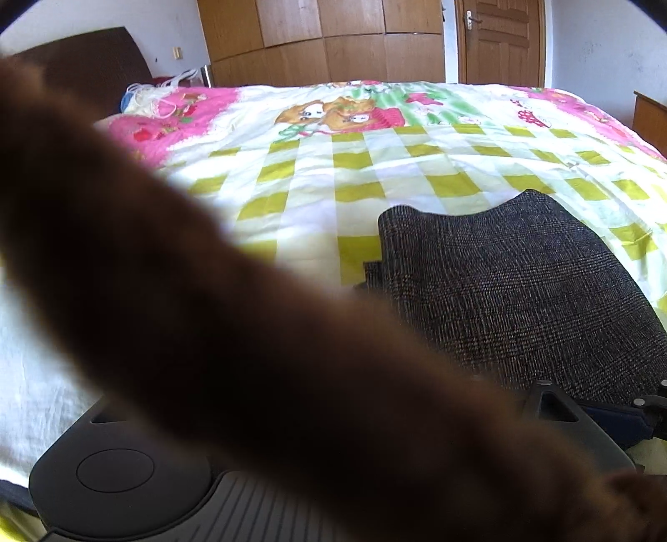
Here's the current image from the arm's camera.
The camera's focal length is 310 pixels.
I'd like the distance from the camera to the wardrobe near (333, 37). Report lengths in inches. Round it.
The wardrobe near (333, 37) sits about 62 in away.
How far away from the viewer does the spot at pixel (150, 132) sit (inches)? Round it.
Close to 26 in.
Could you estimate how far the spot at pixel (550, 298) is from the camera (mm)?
Around 169 mm.
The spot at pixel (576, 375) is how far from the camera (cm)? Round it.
13 cm.
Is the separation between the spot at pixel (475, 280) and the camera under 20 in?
Yes
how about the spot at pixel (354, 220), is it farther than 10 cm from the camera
Yes
